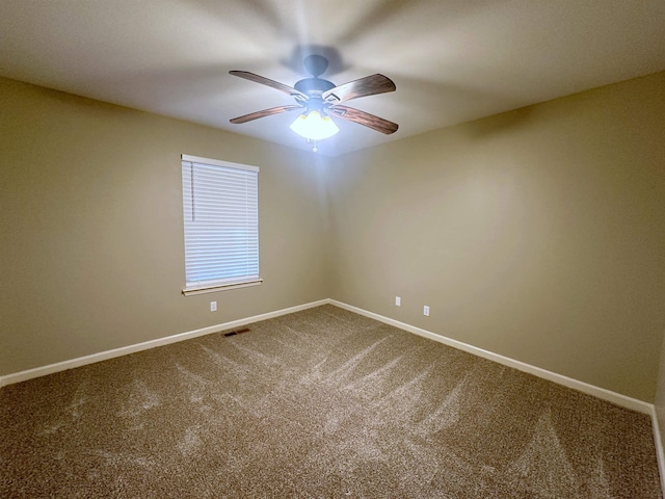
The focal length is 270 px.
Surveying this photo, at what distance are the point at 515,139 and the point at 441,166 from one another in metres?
0.71

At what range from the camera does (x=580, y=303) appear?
222cm

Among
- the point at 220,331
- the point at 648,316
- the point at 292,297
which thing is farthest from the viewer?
the point at 292,297

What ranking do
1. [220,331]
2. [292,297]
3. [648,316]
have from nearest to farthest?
[648,316], [220,331], [292,297]

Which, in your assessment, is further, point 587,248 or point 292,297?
point 292,297

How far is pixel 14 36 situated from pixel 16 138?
94 cm

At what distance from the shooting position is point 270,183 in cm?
368

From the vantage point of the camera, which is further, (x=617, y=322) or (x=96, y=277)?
(x=96, y=277)

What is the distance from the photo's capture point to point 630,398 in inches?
80.0

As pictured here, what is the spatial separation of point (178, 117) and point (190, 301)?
1.98 m

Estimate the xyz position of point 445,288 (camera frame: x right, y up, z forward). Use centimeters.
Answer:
(126, -43, 306)

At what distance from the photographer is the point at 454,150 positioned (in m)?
2.89

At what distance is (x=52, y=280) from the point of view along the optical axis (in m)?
2.35

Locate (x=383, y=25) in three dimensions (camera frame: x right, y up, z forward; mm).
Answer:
(276, 1200, 1473)

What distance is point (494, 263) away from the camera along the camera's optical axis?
268cm

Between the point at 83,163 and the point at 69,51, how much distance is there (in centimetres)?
102

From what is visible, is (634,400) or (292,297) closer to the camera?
(634,400)

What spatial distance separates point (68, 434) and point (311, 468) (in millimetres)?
1527

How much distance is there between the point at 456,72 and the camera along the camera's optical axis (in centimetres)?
190

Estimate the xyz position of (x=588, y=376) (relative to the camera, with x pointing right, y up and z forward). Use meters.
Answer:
(2.06, -1.02, 2.21)

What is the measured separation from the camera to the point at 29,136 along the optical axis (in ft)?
7.20

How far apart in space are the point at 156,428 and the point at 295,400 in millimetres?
906

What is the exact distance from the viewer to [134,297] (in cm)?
275
